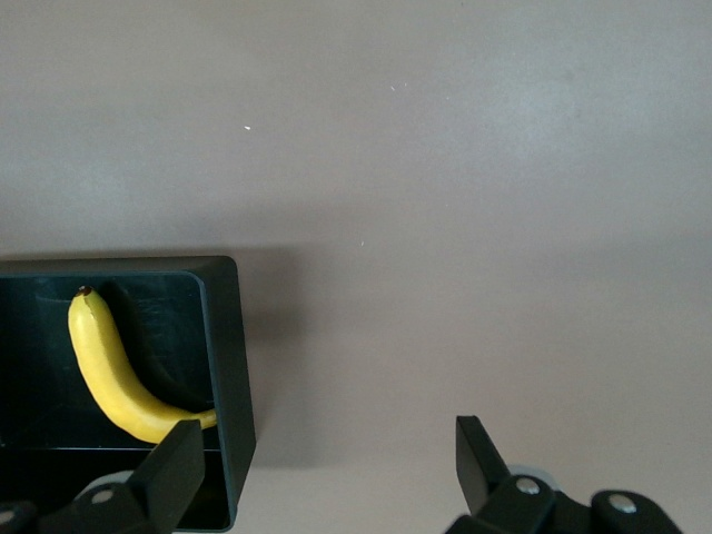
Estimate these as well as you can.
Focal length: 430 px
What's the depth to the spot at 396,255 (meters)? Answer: 0.414 m, roughly.
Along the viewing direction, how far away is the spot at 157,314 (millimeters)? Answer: It's about 440 mm away.
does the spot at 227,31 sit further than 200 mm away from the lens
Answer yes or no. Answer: Yes
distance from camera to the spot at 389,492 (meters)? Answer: 0.476 m, roughly.
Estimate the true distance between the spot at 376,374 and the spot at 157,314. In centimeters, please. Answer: Around 23.3 cm.
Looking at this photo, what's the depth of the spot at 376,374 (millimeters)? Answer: Looks like 444 mm.
